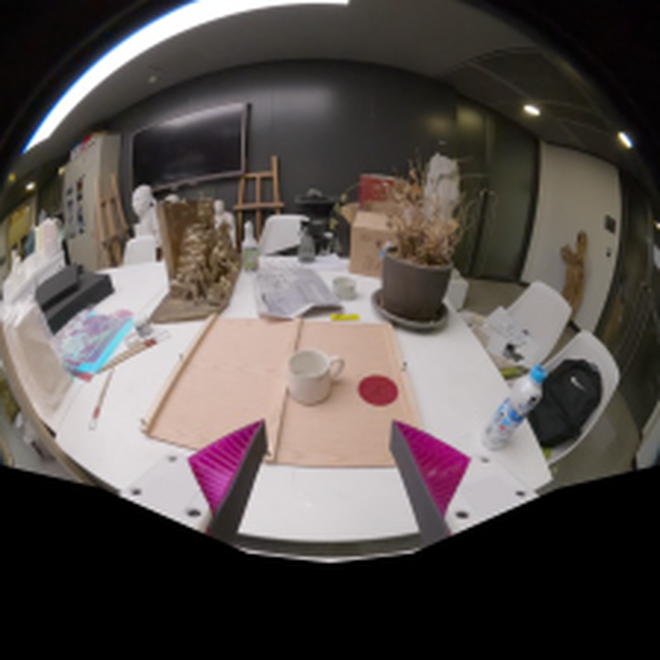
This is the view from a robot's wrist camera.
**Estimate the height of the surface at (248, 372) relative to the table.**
0.0 cm

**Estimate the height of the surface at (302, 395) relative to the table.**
3.2 cm

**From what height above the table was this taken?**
42.2 cm

